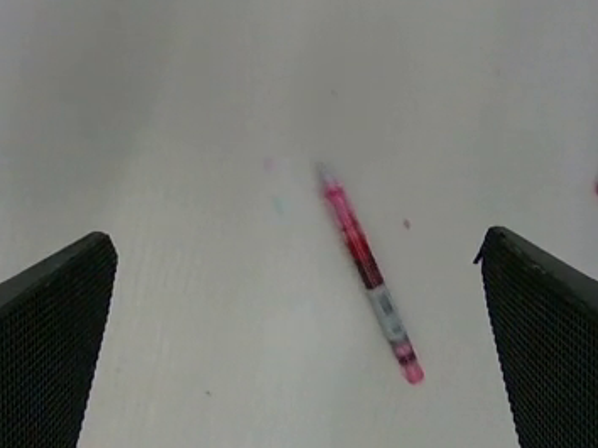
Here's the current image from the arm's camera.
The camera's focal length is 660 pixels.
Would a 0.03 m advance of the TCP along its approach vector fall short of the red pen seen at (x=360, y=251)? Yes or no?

yes

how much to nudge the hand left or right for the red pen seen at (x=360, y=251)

right 0.030 m

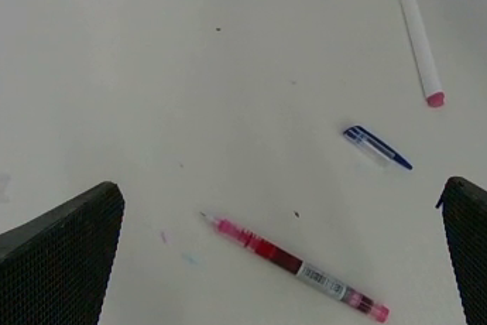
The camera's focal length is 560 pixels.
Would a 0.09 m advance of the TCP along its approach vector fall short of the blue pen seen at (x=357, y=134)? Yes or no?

yes

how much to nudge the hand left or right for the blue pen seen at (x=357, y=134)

right 0.052 m

